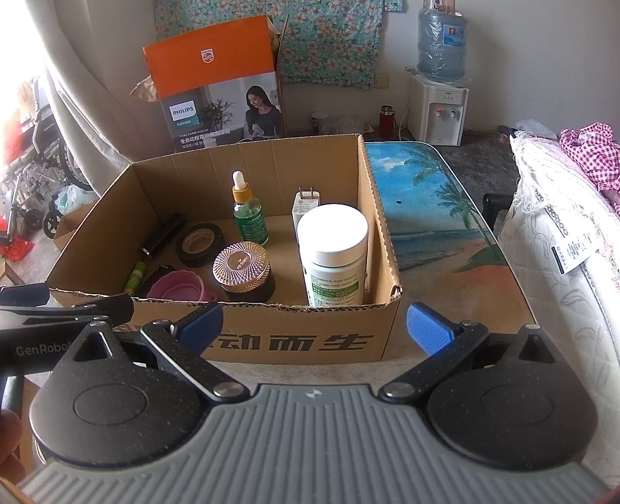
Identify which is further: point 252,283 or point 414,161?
point 414,161

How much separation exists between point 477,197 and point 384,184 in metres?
0.958

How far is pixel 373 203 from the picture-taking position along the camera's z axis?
0.767ft

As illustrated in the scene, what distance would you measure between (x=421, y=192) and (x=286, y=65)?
4.530 ft

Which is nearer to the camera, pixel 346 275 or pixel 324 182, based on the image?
pixel 346 275

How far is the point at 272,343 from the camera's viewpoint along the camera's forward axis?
20.7 centimetres

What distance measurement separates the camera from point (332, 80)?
4.849 ft

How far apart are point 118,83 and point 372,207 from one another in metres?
1.420

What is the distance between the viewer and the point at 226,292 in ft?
0.913

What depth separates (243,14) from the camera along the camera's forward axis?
1.200 m

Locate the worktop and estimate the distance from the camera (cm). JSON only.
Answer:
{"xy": [426, 217], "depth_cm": 37.8}

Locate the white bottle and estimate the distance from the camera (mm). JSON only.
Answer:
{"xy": [333, 256], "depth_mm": 200}

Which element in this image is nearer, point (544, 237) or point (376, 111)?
point (544, 237)

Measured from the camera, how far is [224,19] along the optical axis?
121.6cm

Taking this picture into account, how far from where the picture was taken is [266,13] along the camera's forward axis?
1208 mm

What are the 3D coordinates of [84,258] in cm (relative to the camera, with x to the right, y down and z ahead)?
(-25.3, 2.4, 24.7)

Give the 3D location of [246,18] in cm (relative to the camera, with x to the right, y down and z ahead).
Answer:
(-21.7, -70.0, 72.3)

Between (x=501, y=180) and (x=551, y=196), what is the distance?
1.055 metres

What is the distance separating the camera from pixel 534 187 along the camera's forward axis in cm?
40.5
